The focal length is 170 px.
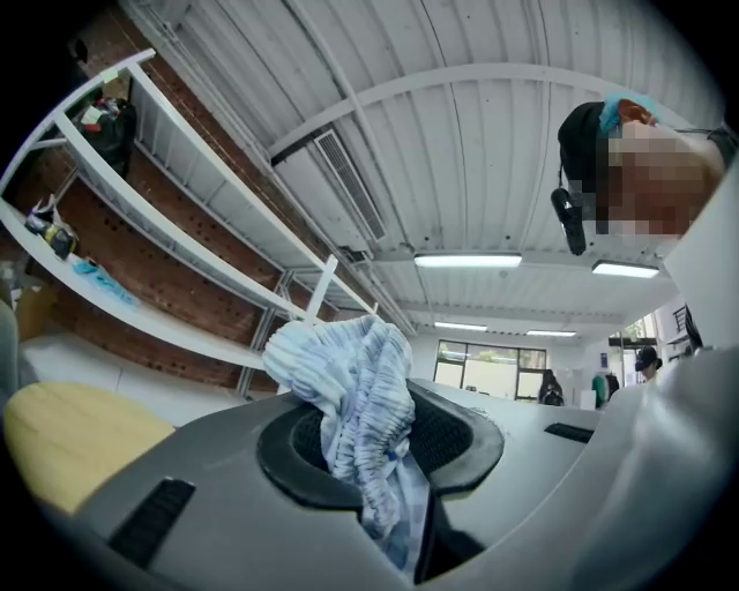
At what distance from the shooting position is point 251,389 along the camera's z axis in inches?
55.19

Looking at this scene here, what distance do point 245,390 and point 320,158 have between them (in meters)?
2.168

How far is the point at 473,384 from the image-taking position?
444.3cm

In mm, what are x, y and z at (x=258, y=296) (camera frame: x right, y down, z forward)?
(-790, 7, 1066)

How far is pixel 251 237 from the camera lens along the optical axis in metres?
1.250

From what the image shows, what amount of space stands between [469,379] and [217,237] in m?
6.205

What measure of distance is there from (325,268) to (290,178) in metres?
0.989

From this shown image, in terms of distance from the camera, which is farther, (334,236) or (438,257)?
(334,236)

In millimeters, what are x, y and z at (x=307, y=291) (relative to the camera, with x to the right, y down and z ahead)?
(-795, -43, 2028)

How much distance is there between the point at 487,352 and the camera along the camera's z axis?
4.656 m

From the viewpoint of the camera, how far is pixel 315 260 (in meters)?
1.317

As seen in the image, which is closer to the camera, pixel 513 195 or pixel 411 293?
pixel 513 195

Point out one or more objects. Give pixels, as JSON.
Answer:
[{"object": "cloth", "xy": [357, 380]}]

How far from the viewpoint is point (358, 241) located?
2.093m

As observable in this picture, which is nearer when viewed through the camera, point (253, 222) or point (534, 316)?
point (253, 222)

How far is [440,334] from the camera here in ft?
17.954

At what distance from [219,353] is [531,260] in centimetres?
296.0

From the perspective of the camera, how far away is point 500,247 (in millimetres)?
1898
